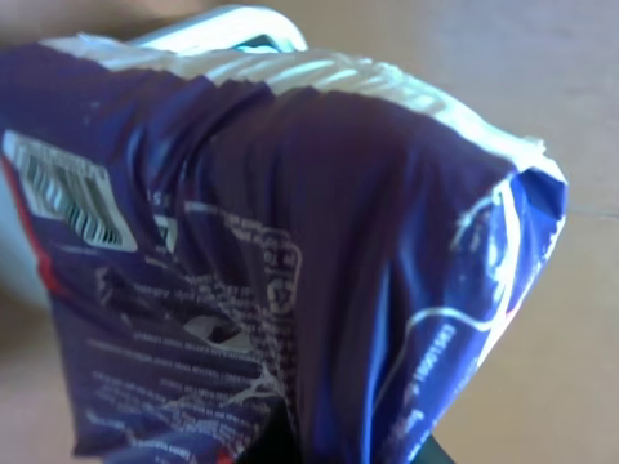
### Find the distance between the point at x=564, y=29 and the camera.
It's roughly 0.191 m from the lens.

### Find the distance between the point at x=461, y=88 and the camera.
It's roughly 0.232 m from the lens.

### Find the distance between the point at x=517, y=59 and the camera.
It's roughly 0.209 m from the lens.

